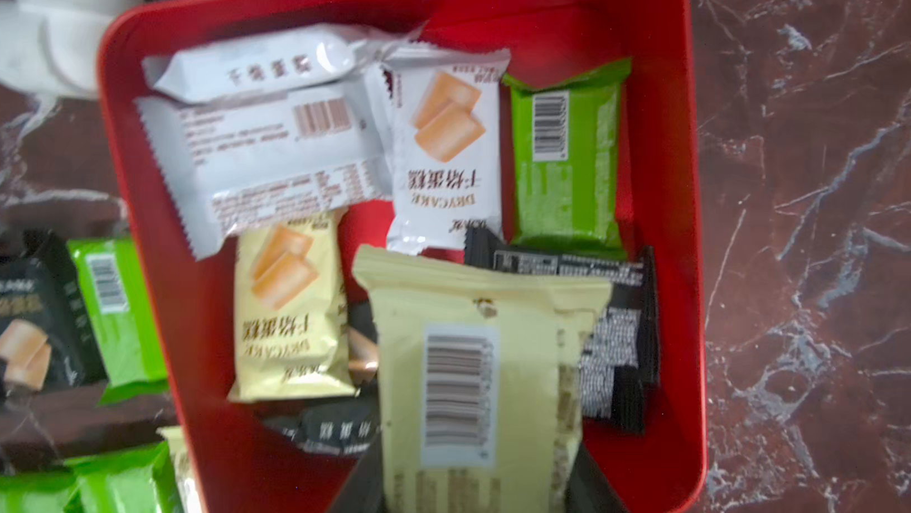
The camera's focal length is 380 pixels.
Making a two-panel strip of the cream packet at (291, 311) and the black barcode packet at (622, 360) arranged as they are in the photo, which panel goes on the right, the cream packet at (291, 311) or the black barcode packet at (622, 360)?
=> the black barcode packet
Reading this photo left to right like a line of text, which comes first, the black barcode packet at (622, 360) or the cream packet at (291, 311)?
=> the cream packet
